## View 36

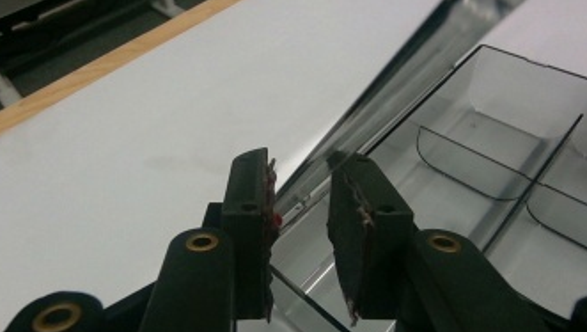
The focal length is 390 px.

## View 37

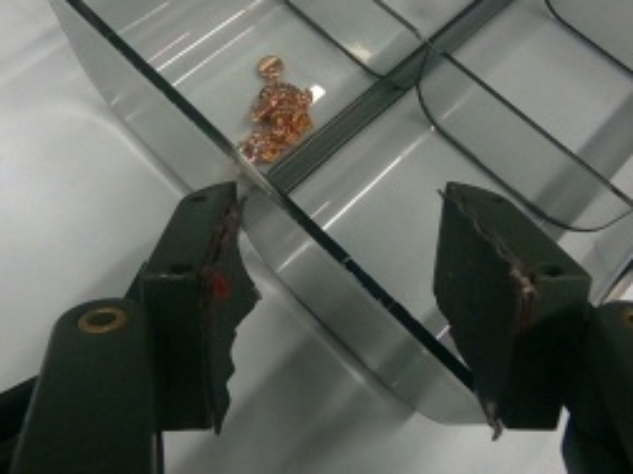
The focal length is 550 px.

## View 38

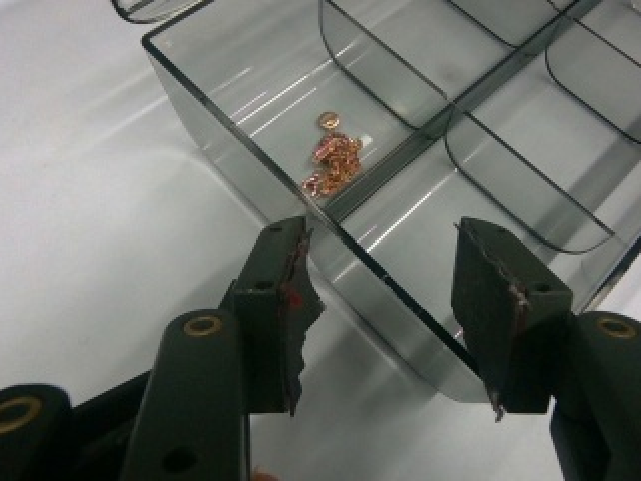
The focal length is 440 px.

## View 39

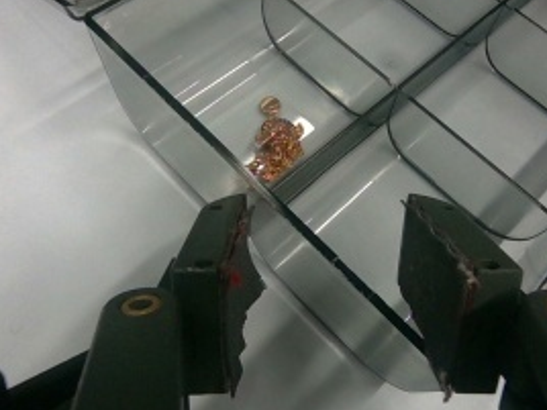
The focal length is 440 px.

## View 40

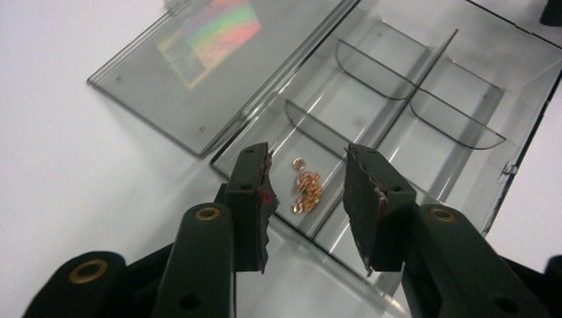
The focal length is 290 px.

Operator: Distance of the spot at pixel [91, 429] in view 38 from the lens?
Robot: 6.1 centimeters.
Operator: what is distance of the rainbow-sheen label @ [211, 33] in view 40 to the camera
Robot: 22.2 centimeters.
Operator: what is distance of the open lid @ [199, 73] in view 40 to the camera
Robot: 20.9 centimeters.
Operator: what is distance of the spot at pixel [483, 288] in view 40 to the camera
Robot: 5.0 centimeters.
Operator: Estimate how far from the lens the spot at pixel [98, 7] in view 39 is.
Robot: 11.4 centimeters.
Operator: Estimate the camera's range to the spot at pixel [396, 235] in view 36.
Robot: 7.6 centimeters.
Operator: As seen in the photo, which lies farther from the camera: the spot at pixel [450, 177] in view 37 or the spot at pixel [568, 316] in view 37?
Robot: The spot at pixel [450, 177] in view 37.
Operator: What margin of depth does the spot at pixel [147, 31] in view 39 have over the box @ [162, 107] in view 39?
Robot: 6.1 centimeters.
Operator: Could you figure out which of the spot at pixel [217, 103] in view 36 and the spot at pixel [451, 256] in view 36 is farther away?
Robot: The spot at pixel [217, 103] in view 36.
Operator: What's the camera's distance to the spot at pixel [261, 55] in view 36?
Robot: 32.3 centimeters.
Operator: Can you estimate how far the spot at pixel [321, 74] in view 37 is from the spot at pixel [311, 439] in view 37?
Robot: 9.6 centimeters.
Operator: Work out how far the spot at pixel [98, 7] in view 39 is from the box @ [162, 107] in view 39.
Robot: 3.2 centimeters.
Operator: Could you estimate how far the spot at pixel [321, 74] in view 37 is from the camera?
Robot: 15.3 centimeters.
